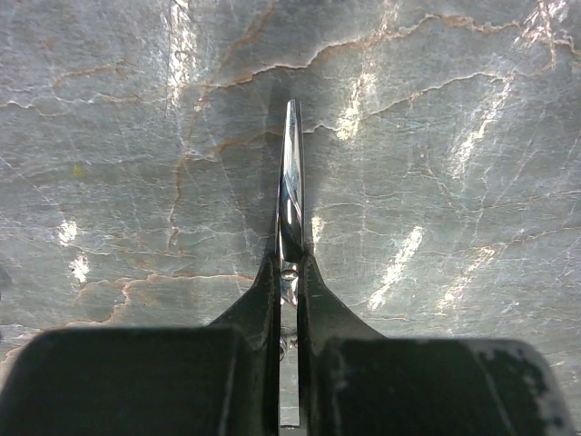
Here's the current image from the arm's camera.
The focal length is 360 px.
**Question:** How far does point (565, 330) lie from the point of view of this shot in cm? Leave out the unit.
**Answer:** 20.4

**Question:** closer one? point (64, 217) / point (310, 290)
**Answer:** point (310, 290)

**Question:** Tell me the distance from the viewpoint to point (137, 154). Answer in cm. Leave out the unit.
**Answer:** 11.3

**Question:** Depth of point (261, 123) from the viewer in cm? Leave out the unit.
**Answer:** 10.8

